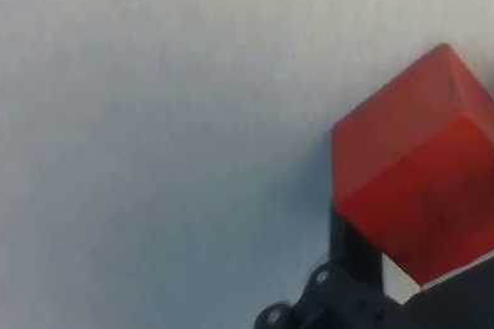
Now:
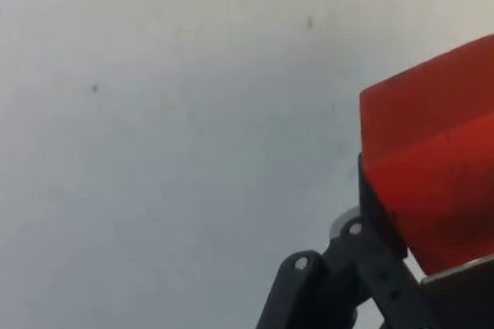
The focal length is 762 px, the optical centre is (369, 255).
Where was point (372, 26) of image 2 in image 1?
out of view
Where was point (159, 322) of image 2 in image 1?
[140, 253]
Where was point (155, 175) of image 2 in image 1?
out of view
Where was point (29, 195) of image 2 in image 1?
out of view
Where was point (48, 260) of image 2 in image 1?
out of view
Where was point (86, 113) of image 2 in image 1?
out of view
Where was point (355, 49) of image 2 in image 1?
out of view
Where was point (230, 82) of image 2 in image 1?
out of view
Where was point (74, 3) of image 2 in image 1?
out of view
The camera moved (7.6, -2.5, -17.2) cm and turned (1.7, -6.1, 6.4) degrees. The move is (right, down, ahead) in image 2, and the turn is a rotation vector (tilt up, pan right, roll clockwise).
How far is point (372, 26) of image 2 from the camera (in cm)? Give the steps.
Same point in image 1: out of view, so can't triangulate
Depth ≈ 37.4 cm
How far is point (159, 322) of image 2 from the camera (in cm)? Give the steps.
Same point in image 1: (140, 253)
Lens distortion: small
With the camera's turn undone = (140, 253) rotated by (-1.7, 6.1, -6.4) degrees = (228, 296)
Disparity in x = 228 - 159 = 69 px
Pixels from centre = 228 - 369 = -141 px
Depth = (focal length * move right - pixels from centre * move ahead) / disparity = (762 * 7.6 - (-141) * (-17.2)) / 69 = (5791.2 - 2425.2) / 69 = 3366 / 69 = 48.8 cm
